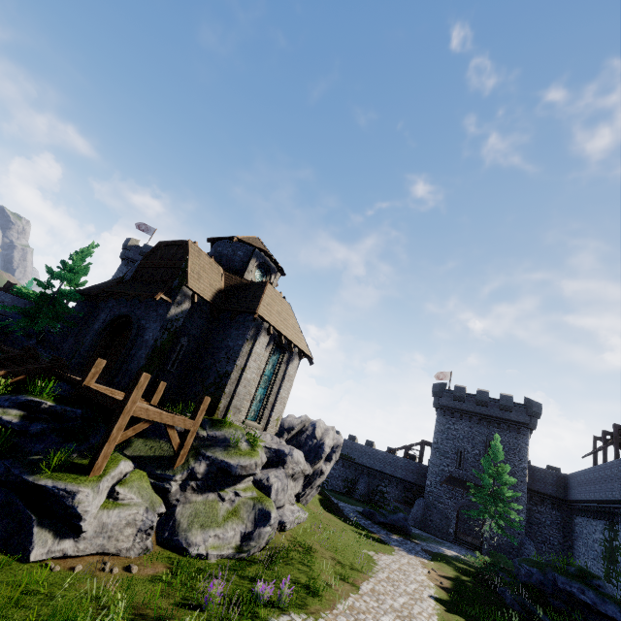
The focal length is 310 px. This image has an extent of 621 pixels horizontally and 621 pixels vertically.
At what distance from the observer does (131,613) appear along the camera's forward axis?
7094 millimetres

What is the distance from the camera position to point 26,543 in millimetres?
7730

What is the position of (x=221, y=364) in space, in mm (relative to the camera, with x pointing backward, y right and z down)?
(-16766, -4794, 2908)

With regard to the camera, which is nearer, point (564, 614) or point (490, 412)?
point (564, 614)

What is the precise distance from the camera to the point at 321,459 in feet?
65.4

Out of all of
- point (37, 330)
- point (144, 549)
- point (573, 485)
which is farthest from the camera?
point (573, 485)

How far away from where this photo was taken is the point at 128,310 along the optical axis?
58.3 ft

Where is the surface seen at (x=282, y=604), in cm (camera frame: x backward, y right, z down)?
(-952, -85, 900)

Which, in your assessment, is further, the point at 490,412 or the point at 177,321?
the point at 490,412

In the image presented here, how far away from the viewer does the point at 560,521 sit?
33.1 m

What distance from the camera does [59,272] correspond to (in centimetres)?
2325

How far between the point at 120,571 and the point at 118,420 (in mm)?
3970

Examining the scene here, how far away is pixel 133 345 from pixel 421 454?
40302 millimetres

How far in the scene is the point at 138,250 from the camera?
148 feet

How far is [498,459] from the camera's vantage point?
29.0 m

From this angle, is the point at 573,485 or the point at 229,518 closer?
the point at 229,518

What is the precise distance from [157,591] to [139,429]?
446 centimetres

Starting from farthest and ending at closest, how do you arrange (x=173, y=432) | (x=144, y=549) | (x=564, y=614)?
(x=564, y=614), (x=173, y=432), (x=144, y=549)

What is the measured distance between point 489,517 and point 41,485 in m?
31.6

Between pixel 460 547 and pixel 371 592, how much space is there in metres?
26.1

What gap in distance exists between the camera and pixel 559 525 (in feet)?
108

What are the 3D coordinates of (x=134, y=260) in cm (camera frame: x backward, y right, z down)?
(-4456, -2528, -717)

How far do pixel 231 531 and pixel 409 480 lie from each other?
36019mm
